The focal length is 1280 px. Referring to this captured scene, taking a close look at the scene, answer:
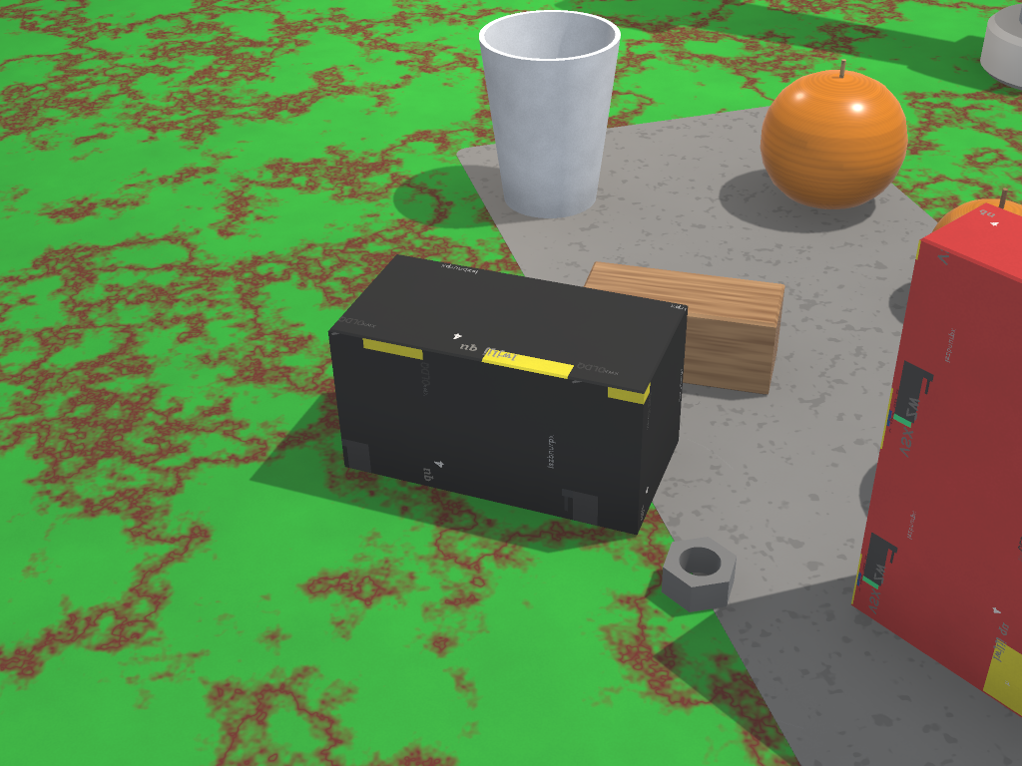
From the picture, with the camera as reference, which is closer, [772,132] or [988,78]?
[772,132]

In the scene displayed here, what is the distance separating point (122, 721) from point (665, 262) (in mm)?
385

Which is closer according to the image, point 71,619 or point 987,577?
point 987,577

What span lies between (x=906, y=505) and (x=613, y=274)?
0.215m

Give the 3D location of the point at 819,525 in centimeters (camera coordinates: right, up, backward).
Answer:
(12.8, -5.9, -52.9)

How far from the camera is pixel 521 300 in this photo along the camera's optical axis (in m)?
0.538

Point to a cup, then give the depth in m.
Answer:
(550, 106), 0.701 m

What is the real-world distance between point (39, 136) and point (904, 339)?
647 millimetres

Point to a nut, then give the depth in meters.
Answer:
(698,586), 0.482 meters

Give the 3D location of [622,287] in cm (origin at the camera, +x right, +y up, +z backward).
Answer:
(5.3, 4.5, -60.9)

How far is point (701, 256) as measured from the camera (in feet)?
2.331

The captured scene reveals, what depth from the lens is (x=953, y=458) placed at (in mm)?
422

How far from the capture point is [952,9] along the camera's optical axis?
40.28 inches

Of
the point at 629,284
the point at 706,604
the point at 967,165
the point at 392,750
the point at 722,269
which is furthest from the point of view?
the point at 967,165

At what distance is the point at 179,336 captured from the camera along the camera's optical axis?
0.656 meters

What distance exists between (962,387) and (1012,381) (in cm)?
1.9

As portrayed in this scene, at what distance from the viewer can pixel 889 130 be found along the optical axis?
2.317 ft

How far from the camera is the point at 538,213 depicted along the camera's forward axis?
0.750m

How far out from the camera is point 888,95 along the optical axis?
71.6 centimetres
